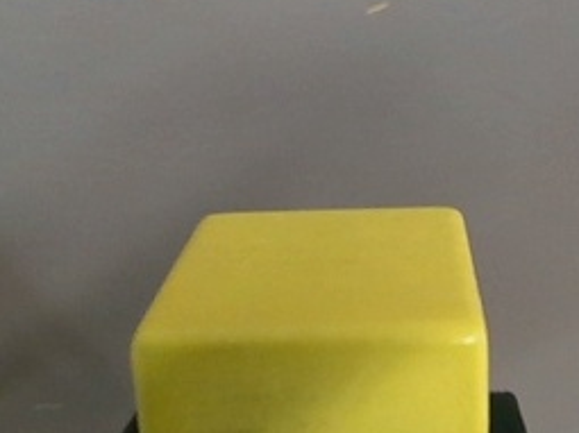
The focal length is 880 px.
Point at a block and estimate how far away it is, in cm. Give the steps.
Location: (309, 409)
Opposite edges: (140, 420), (490, 414)
Span in the image = √((490 - 140)² + (420 - 414)²) = 350 px
Real span ≈ 5.0 cm
Distance from the camera = focal length · real span / span in the image = 880 · 5.0 / 350 = 12.6 cm
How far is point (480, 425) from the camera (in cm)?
12.5
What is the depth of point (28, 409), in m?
0.535
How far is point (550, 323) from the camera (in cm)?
55.0
